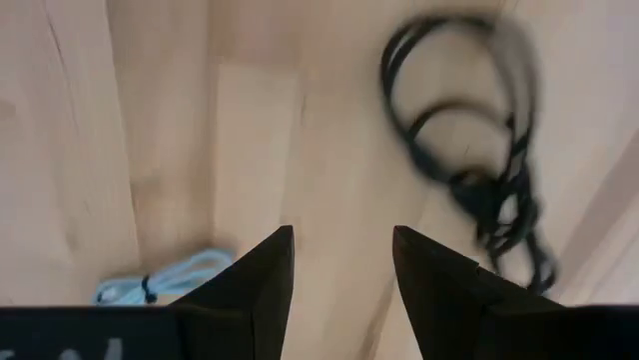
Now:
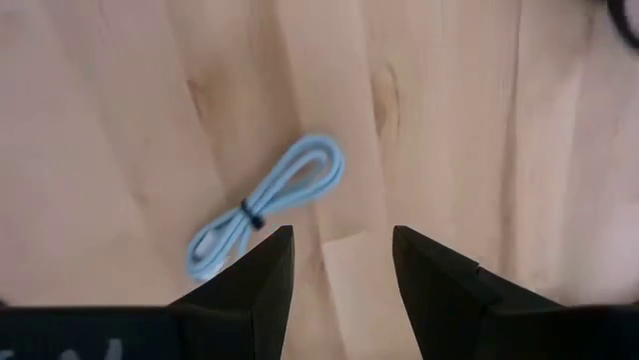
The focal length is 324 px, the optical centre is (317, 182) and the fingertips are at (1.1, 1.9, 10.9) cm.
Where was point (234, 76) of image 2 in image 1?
[167, 190]
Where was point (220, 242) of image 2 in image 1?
[119, 299]
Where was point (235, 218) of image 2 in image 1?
[135, 288]
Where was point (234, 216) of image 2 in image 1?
[135, 286]
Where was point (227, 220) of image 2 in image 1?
[129, 286]
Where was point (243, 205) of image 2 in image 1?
[144, 282]
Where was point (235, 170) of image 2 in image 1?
[152, 250]
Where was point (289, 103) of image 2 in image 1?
[206, 220]
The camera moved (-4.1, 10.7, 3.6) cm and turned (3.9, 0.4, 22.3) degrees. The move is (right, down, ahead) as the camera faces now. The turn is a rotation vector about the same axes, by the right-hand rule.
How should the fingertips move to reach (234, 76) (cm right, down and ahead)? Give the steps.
In image 1: (167, 190)
Lens distortion: small
With the camera's turn undone = (167, 190) rotated by (-3.9, -0.4, -22.3) degrees = (182, 269)
Disparity in y = 269 − 76 = 193 px
Pixels from centre = 269 − 182 = 87 px
Depth = (focal length × move down − pixels from centre × move ahead) ÷ disparity = (324 × 10.7 − 87 × 3.6) ÷ 193 = (3466.8 − 313.2) ÷ 193 = 3153.6 ÷ 193 = 16.3 cm
Right of the camera = (x − centre x) × depth ÷ focal length = (234 − 317) × 16.3 ÷ 324 = -4.2 cm
Down from the camera = (y − centre y) × depth ÷ focal length = (76 − 182) × 16.3 ÷ 324 = -5.3 cm
Offset = (right, down, depth) − fingertips = (-4.2, -5.3, 16.3) − (1.1, 1.9, 10.9) = (-5.3, -7.2, 5.4) cm
If I closed now, would that point be between the fingertips? no
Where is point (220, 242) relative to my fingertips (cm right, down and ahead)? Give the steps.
In image 1: (119, 299)
Lens distortion: small
With the camera's turn undone = (119, 299) rotated by (-3.9, -0.4, -22.3) degrees = (175, 395)
Disparity in y = 395 − 242 = 153 px
Pixels from centre = 395 − 182 = 213 px
Depth = (focal length × move down − pixels from centre × move ahead) ÷ disparity = (324 × 10.7 − 213 × 3.6) ÷ 153 = (3466.8 − 766.8) ÷ 153 = 2700 ÷ 153 = 17.6 cm
Right of the camera = (x − centre x) × depth ÷ focal length = (220 − 317) × 17.6 ÷ 324 = -5.3 cm
Down from the camera = (y − centre y) × depth ÷ focal length = (242 − 182) × 17.6 ÷ 324 = 3.3 cm
Offset = (right, down, depth) − fingertips = (-5.3, 3.3, 17.6) − (1.1, 1.9, 10.9) = (-6.4, 1.4, 6.7) cm
If I closed now, would that point be between the fingertips? no
